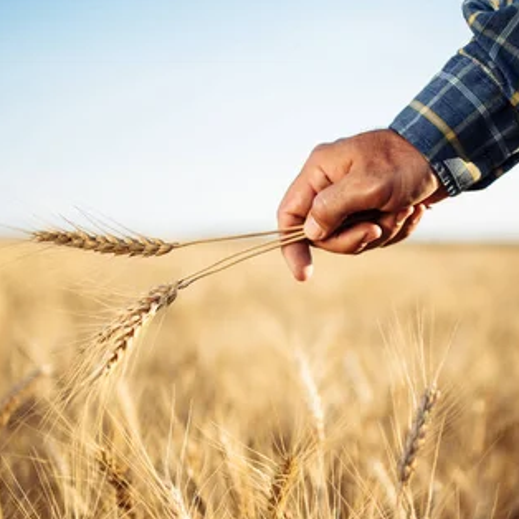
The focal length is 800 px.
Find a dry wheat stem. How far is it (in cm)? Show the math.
Position in the image: (133, 242)
Edges: (30, 238), (298, 228)
Size in pixels = √((298 − 30)² + (238 − 228)²) = 268 px
True size ≈ 17.8 cm
Depth = focal length × true size ÷ size in pixels = 800 × 17.8 ÷ 268 = 53.1 cm
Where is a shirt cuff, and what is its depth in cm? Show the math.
Position in the image: (463, 126)
Edges: (438, 73), (490, 182)
Size in pixels = √((490 − 438)² + (182 − 73)²) = 121 px
True size ≈ 8.5 cm
Depth = focal length × true size ÷ size in pixels = 800 × 8.5 ÷ 121 = 56.2 cm
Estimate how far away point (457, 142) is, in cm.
56.0
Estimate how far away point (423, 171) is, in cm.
55.5
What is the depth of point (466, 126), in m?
0.560
